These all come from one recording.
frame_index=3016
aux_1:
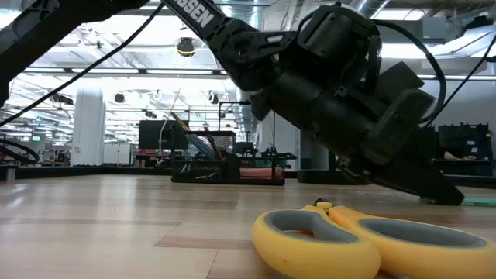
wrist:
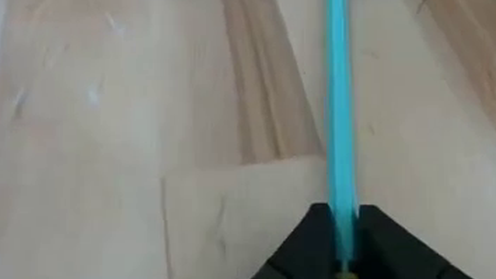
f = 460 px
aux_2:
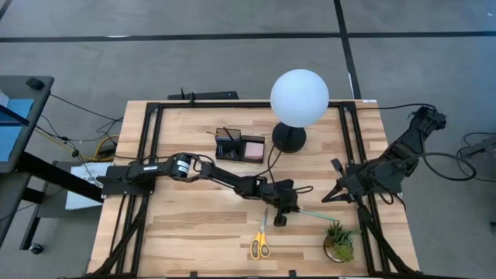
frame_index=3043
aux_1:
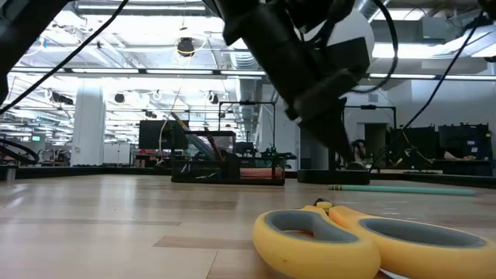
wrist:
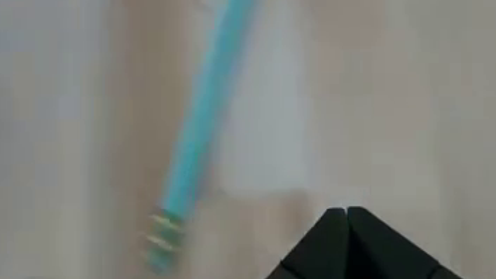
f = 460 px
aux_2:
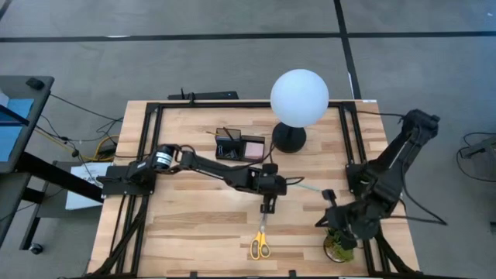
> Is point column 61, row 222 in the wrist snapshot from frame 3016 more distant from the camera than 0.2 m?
No
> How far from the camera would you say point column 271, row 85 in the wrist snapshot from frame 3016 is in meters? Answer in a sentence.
I'd say 0.103 m.
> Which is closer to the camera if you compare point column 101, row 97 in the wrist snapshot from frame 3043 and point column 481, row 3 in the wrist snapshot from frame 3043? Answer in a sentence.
The nearer one is point column 481, row 3 in the wrist snapshot from frame 3043.
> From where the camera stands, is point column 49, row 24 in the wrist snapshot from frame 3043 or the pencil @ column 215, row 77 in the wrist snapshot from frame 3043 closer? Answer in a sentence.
The pencil @ column 215, row 77 in the wrist snapshot from frame 3043 is the nearer one.
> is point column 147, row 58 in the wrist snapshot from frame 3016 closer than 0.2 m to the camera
Yes
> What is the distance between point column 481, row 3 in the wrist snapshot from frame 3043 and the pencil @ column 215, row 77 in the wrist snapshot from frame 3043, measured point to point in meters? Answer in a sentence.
The distance is about 0.097 m.
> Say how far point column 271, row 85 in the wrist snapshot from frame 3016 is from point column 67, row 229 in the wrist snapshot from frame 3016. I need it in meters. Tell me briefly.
roughly 0.050 m
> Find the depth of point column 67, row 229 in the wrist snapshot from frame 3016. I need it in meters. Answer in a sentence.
I'd say 0.085 m.
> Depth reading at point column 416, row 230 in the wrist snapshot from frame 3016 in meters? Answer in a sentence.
Its depth is about 0.085 m.
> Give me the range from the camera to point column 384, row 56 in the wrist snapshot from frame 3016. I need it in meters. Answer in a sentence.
I'd estimate 0.108 m.
